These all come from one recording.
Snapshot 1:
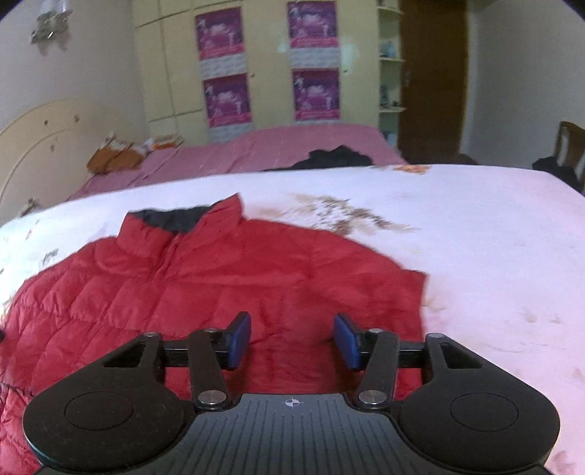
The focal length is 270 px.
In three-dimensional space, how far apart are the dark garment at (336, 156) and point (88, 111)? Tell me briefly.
Approximately 1557mm.
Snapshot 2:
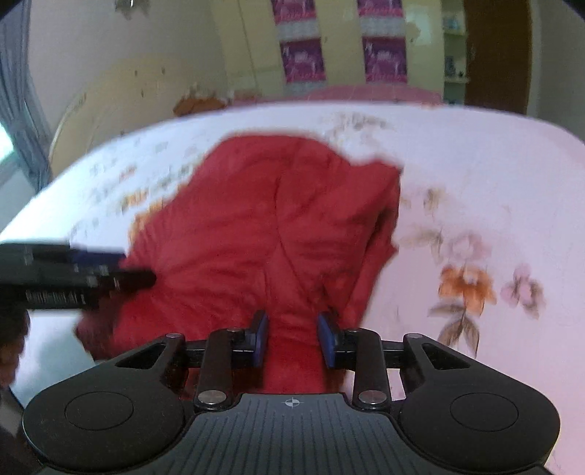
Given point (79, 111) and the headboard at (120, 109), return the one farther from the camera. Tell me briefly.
Looks like the headboard at (120, 109).
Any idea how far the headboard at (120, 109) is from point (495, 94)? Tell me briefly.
Just about 3212mm.
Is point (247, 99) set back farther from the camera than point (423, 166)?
Yes
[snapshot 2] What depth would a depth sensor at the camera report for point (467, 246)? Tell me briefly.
Around 214mm.
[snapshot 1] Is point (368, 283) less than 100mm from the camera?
No
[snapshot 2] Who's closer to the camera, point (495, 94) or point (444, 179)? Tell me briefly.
That would be point (444, 179).
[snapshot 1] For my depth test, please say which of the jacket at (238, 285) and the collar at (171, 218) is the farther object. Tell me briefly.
The farther one is the collar.
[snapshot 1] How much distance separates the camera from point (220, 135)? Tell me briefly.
Roughly 2092mm.
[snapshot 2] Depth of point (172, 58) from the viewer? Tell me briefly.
1479mm from the camera.
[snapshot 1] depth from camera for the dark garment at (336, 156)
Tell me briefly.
979mm from the camera.
